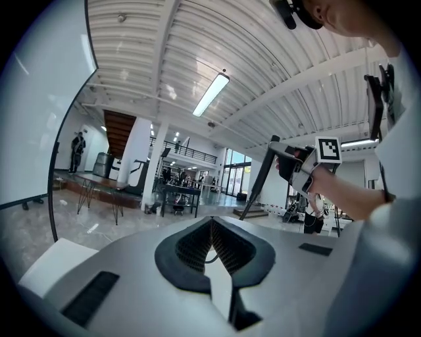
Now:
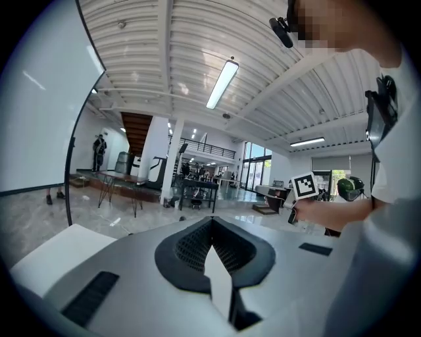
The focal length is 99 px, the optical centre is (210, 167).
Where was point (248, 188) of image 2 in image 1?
[229, 193]
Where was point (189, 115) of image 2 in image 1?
[173, 119]
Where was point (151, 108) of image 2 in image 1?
[136, 109]
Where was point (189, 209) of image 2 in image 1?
[171, 215]
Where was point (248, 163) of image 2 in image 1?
[229, 168]
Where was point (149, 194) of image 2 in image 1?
[129, 200]
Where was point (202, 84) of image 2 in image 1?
[191, 91]
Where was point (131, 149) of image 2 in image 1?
[110, 150]
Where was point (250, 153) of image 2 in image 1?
[231, 159]
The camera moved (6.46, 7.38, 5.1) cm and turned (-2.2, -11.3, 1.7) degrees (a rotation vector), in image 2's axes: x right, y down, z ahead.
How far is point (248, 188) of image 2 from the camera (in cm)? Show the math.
Match in image 1: (229, 193)
Lens distortion: small
Corrected for the turn = (229, 193) rotated by (2.2, 11.3, -1.7) degrees = (251, 190)
Parallax in x = 251 - 248 = 3 px, too small to triangulate
Estimated depth ≈ 549.9 cm
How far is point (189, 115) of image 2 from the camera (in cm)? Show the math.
Match in image 1: (173, 119)
Lens distortion: too large to triangulate
Estimated depth ≈ 297.1 cm
